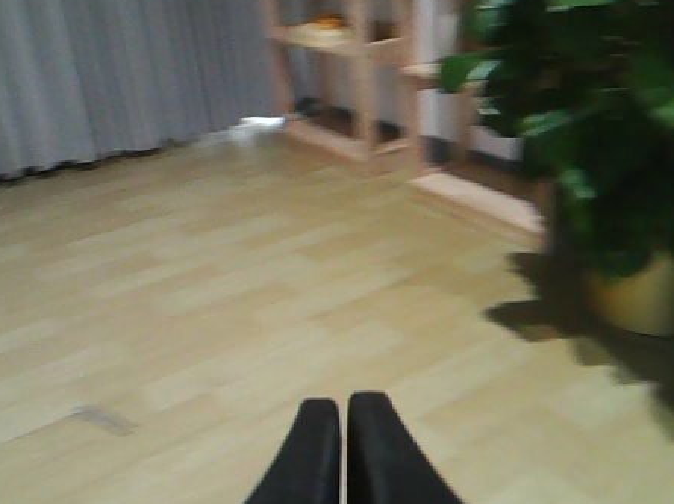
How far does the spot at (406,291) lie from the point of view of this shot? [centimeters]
190.3 centimeters
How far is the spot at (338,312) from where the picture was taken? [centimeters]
183.3 centimeters
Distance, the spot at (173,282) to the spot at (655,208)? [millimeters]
1225 millimeters
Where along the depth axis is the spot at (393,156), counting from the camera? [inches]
118.1 inches
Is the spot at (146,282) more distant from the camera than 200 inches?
No
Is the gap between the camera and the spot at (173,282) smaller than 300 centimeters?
Yes
